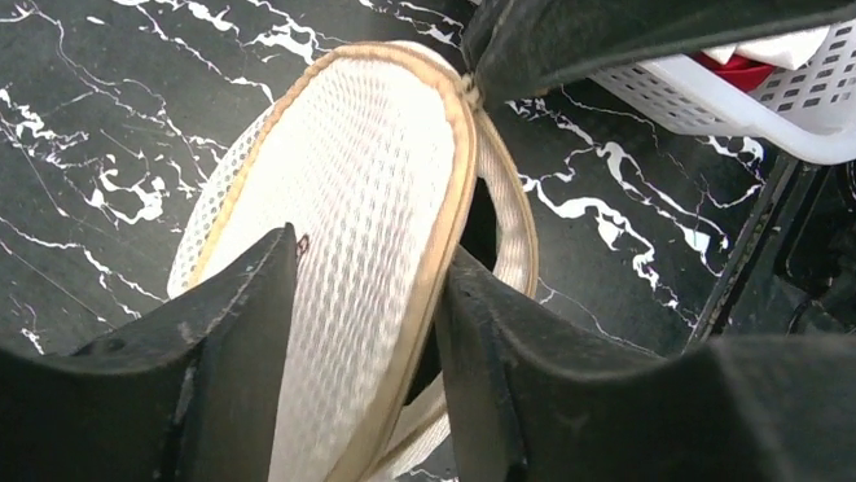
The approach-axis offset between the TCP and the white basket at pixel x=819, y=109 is 5.4 inches.
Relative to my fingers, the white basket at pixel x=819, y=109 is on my right.
